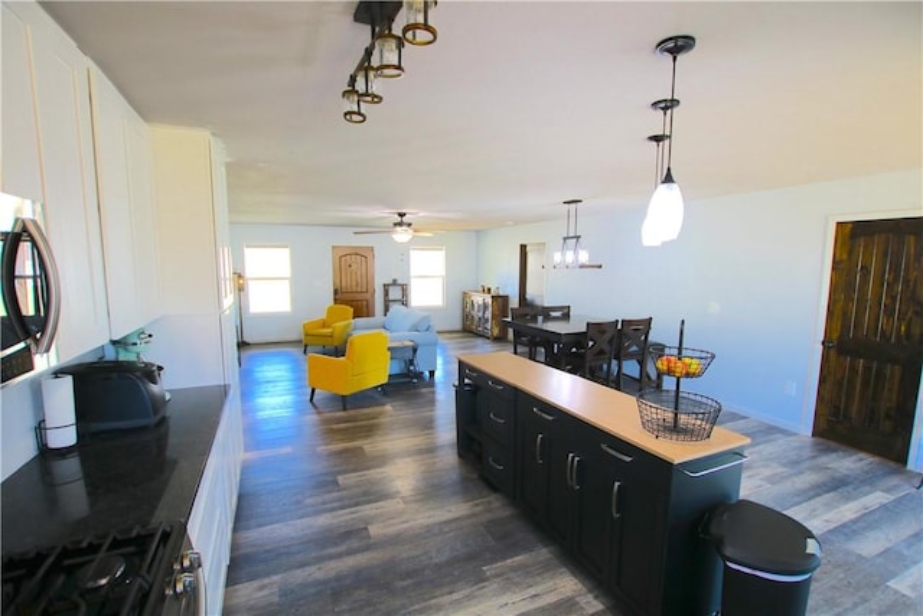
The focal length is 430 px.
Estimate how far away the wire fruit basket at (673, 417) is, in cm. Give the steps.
Endpoints: (636, 402), (721, 411)
Real size ≈ 37.6 cm
Size in the image = √((721 - 636)² + (411 - 402)²) = 85 px
Distance from the camera = focal length · real size / size in the image = 430 · 37.6 / 85 = 190.2 cm
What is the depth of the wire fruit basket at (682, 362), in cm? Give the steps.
Endpoints: (648, 354), (713, 360)
Real size ≈ 28.1 cm
Size in the image = √((713 - 648)² + (360 - 354)²) = 65 px
Distance from the camera = focal length · real size / size in the image = 430 · 28.1 / 65 = 185.9 cm
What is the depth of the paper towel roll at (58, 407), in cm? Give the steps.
Endpoints: (56, 375), (60, 449)
Real size ≈ 29.0 cm
Size in the image = √((60 - 56)² + (449 - 375)²) = 74 px
Distance from the camera = focal length · real size / size in the image = 430 · 29.0 / 74 = 168.5 cm
